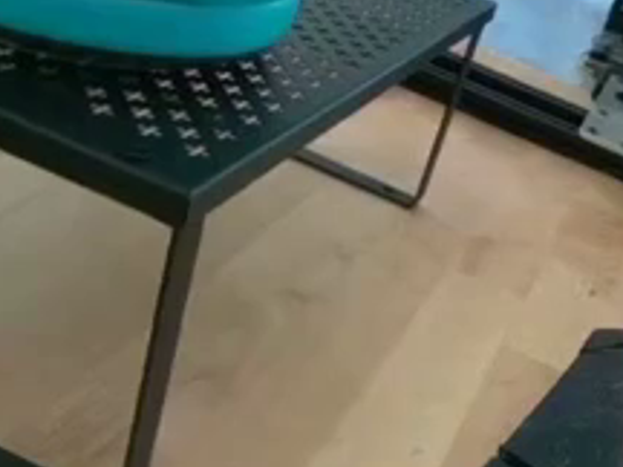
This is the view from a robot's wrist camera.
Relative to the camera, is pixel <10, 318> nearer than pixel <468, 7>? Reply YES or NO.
YES

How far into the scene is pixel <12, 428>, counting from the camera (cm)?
36.9

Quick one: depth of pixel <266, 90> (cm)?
33.5

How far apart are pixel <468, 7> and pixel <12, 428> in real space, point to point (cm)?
30.0

